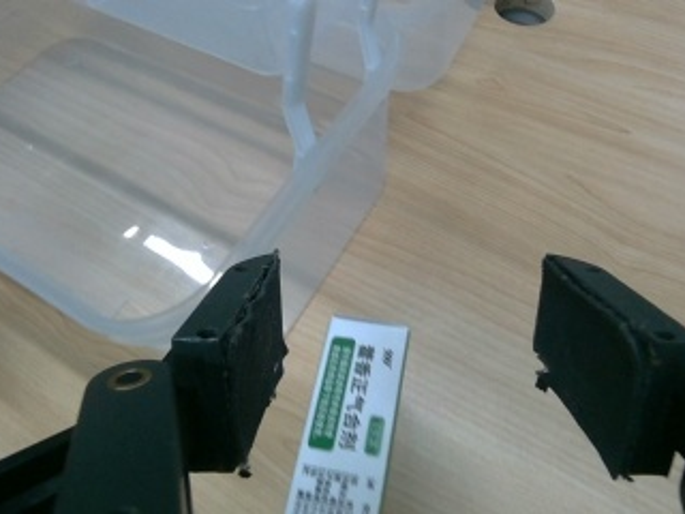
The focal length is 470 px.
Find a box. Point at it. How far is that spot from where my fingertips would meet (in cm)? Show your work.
Where the fingertips would meet: pixel (406, 283), depth: about 11.2 cm
Box: pixel (349, 429), depth: about 14.3 cm
Ahead = object depth - fingertip depth = 14.3 - 11.2 = 3.1 cm
Right of the fingertips: about -1.5 cm
Down from the fingertips: about 4.7 cm
Distance = sqrt(ahead^2 + right^2 + down^2) = sqrt(3.1^2 + (-1.5)^2 + 4.7^2) = 5.8 cm
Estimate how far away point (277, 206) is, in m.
0.174
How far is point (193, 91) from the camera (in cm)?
34.9
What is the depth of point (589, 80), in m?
0.344
